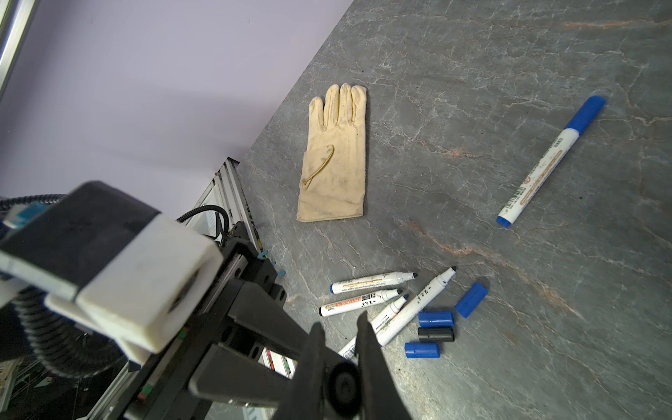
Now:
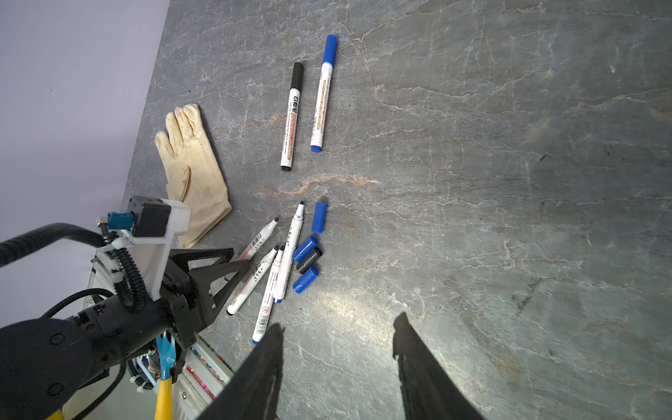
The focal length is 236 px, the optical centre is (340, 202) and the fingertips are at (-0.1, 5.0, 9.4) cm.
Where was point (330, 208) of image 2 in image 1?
[488, 298]
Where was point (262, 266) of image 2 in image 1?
[376, 299]
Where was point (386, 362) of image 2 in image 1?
out of view
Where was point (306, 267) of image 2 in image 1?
[430, 340]
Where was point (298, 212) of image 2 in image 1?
[445, 276]
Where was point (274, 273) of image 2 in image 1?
[387, 316]
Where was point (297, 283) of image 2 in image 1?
[410, 346]
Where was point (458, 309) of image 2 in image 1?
out of view
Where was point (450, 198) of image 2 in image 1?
out of view
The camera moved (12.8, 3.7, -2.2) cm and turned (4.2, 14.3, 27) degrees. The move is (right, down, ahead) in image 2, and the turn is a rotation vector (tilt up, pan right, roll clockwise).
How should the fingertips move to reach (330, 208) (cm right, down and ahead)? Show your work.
In image 1: (488, 298)
Lens distortion: small
With the camera's turn undone = (488, 298) rotated by (-4.2, -14.3, -27) degrees = (446, 247)
Parallax in x = 446 - 330 = 116 px
Pixels from centre = 446 - 340 = 106 px
Depth = (focal length * move right - pixels from centre * move ahead) / parallax = (236 * 12.8 - 106 * (-2.2)) / 116 = (3020.8 - (-233.2)) / 116 = 3254 / 116 = 28.1 cm
Right of the camera = (x - centre x) * depth / focal length = (330 - 340) * 28.1 / 236 = -1.2 cm
Down from the camera = (y - centre y) * depth / focal length = (208 - 202) * 28.1 / 236 = 0.7 cm
Offset = (right, down, depth) - fingertips = (-1.2, 0.7, 28.1) - (-0.1, 5.0, 9.4) = (-1.1, -4.3, 18.7) cm
Would the fingertips close on that exact spot? no
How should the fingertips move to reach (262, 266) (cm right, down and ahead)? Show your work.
In image 1: (376, 299)
Lens distortion: small
With the camera's turn undone = (376, 299) rotated by (-4.2, -14.3, -27) degrees = (363, 302)
Parallax in x = 363 - 262 = 101 px
Pixels from centre = 363 - 340 = 23 px
Depth = (focal length * move right - pixels from centre * move ahead) / parallax = (236 * 12.8 - 23 * (-2.2)) / 101 = (3020.8 - (-50.6)) / 101 = 3071.4 / 101 = 30.4 cm
Right of the camera: about -10.0 cm
Down from the camera: about 7.8 cm
Offset = (right, down, depth) - fingertips = (-10.0, 7.8, 30.4) - (-0.1, 5.0, 9.4) = (-9.9, 2.8, 21.0) cm
Would the fingertips close on that exact spot? no
